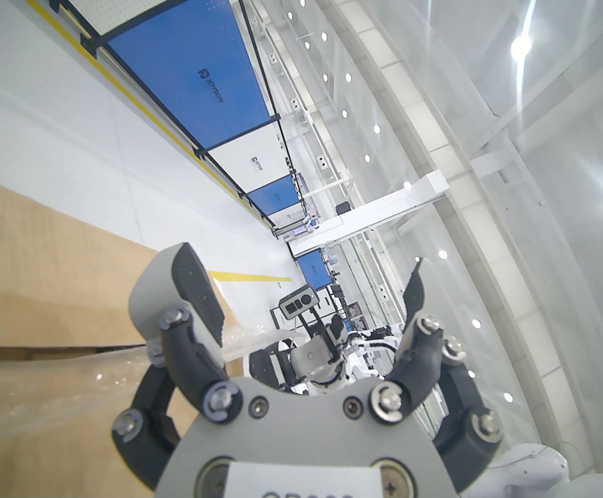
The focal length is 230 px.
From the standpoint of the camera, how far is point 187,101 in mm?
2119

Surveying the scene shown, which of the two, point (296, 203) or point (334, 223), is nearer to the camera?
point (296, 203)

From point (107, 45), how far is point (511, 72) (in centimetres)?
605.3

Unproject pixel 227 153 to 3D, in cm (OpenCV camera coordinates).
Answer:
(-105.2, -127.8, 296.7)

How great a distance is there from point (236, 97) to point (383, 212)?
17.774 ft

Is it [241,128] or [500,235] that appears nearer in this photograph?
[241,128]

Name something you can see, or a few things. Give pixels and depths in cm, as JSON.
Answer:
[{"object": "box", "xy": [61, 283], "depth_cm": 15.6}]

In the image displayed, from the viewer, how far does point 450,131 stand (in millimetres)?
6388

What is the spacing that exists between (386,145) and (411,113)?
4.395ft

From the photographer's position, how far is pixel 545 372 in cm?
518.8

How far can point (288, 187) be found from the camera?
4418 millimetres

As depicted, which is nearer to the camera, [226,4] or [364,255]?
[226,4]

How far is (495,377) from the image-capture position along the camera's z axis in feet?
19.52

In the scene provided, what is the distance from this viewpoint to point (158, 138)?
6.603ft

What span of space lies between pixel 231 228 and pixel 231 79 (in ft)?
5.46

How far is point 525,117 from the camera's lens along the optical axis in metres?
3.89

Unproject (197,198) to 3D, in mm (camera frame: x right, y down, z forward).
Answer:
(-1146, -536, 2337)

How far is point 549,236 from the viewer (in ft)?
14.43
